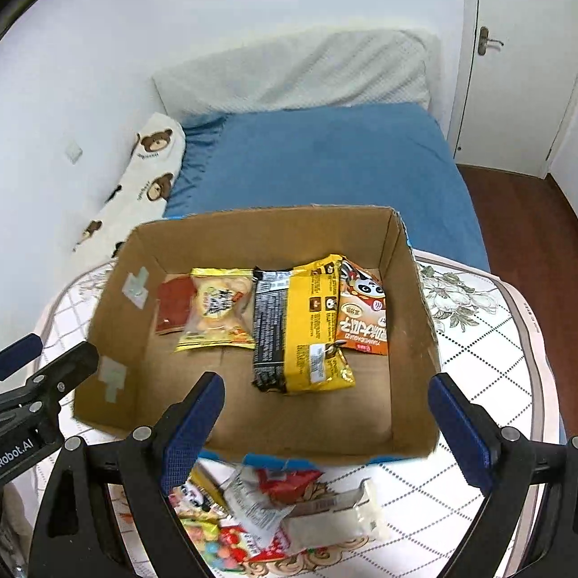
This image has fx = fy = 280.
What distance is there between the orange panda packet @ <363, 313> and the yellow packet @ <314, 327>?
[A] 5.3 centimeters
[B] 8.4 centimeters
[A]
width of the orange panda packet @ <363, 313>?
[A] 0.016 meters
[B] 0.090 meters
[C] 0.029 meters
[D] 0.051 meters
[D]
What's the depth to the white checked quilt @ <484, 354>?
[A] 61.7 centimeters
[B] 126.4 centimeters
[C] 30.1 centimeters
[C]
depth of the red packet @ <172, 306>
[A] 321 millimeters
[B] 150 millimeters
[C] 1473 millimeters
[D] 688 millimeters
[A]
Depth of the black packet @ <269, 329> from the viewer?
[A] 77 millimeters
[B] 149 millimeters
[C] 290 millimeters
[C]
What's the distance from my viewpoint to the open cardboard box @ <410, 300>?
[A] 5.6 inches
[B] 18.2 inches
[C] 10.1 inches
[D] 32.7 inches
[C]
